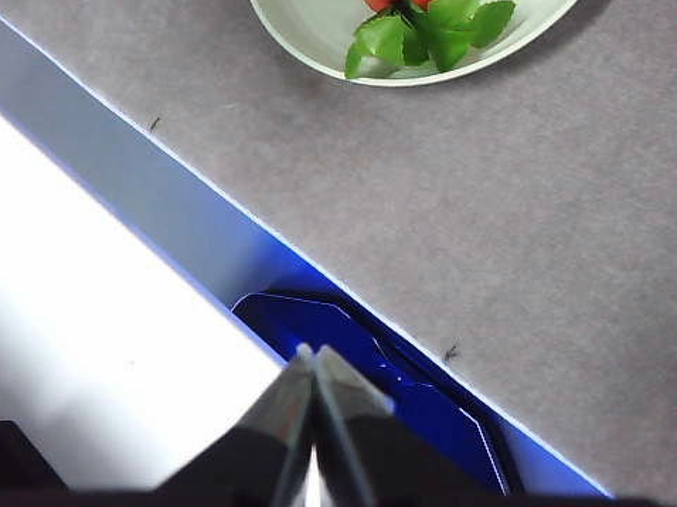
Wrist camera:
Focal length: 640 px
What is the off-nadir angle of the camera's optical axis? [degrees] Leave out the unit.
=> 19
